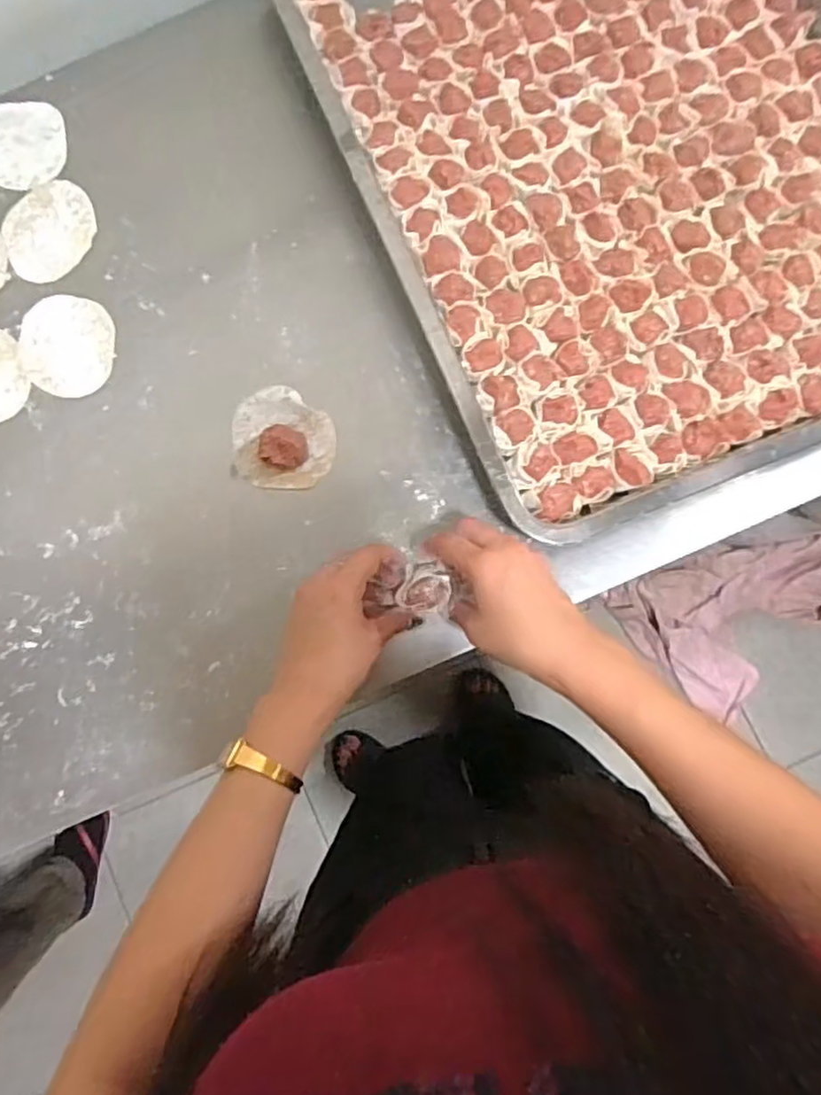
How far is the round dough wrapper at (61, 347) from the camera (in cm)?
56.0
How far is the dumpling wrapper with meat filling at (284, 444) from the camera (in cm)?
52.8
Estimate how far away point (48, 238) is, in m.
0.583
